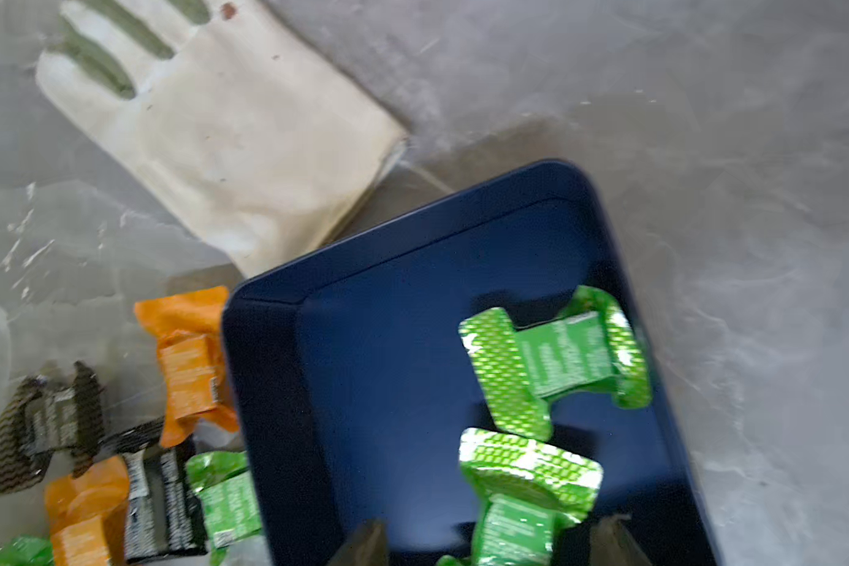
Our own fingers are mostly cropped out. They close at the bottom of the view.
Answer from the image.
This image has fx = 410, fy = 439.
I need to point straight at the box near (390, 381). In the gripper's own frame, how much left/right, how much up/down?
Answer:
Shift 5.2 centimeters to the left and 5.8 centimeters down.
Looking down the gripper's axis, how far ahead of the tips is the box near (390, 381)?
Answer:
Close to 13.5 centimeters.
